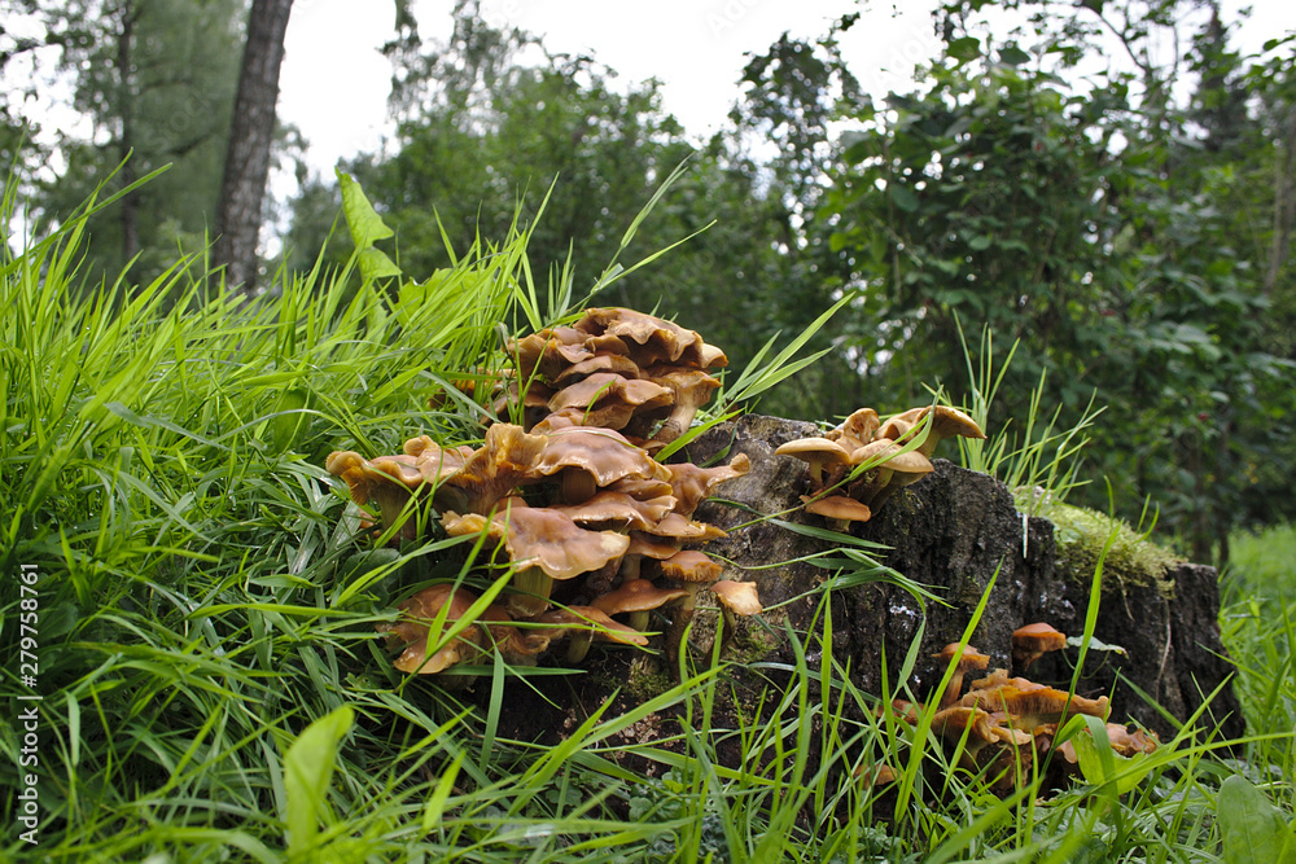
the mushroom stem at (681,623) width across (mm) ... 9
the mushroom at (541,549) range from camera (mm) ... 360
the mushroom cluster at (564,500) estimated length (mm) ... 205
